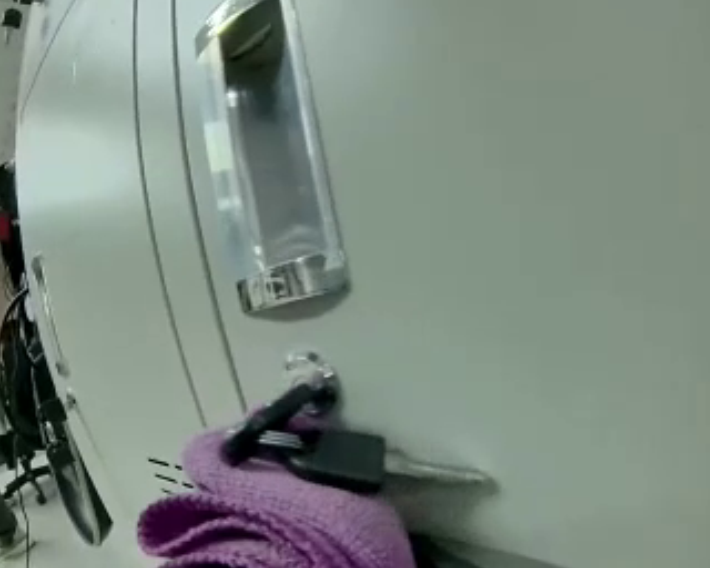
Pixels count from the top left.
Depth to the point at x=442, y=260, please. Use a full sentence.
Measured from the camera, the point at x=442, y=260 is 7.9 centimeters away.

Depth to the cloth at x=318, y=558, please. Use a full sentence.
Measured from the camera, the cloth at x=318, y=558 is 5.6 centimeters away.

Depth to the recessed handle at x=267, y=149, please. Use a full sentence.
Measured from the camera, the recessed handle at x=267, y=149 is 10.3 centimeters away.

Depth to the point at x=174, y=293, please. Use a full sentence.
Measured from the camera, the point at x=174, y=293 is 13.6 centimeters away.

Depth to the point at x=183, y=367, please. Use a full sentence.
Measured from the camera, the point at x=183, y=367 is 14.0 centimeters away.

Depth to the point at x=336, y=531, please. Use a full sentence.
Measured from the camera, the point at x=336, y=531 is 6.1 centimeters away.

